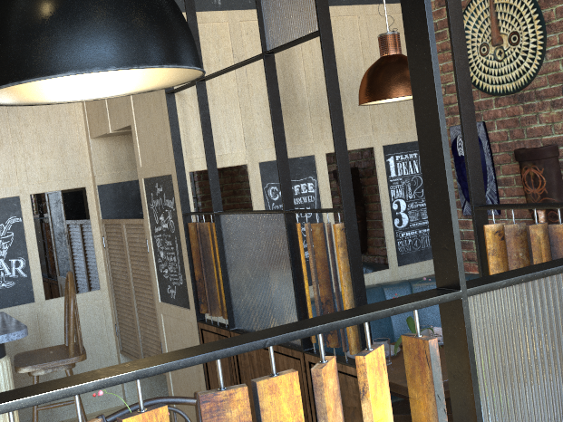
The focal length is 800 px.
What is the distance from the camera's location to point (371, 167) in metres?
4.97

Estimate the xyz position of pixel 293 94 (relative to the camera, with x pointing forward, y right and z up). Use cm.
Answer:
(471, 7, 69)

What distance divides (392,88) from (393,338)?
1664 mm

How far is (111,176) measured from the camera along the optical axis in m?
5.81

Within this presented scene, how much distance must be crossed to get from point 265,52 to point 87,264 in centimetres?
304

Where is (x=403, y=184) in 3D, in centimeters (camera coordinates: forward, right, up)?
(509, 77, 17)

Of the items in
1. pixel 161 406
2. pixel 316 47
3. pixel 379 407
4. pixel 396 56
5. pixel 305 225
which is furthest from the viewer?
pixel 316 47

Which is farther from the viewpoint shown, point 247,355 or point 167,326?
point 167,326

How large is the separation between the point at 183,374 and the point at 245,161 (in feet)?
4.33

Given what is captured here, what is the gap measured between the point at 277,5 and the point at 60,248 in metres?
3.17

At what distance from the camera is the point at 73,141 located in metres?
5.76

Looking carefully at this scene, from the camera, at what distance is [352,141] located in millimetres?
4901

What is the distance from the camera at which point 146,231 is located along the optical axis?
16.2 ft

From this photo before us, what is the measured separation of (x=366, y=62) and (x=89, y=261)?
2.48 metres

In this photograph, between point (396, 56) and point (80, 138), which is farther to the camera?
point (80, 138)

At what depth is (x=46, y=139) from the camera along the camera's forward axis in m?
5.67

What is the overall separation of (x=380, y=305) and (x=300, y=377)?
246cm

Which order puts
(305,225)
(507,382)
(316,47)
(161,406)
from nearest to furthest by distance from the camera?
(161,406)
(507,382)
(305,225)
(316,47)

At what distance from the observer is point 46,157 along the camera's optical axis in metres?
5.67

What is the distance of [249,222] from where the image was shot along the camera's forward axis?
12.2 feet

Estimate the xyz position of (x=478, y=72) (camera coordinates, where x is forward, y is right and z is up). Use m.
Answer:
(4.69, 1.13, 0.80)

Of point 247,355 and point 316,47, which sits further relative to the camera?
point 316,47

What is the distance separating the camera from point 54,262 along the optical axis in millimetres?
5688
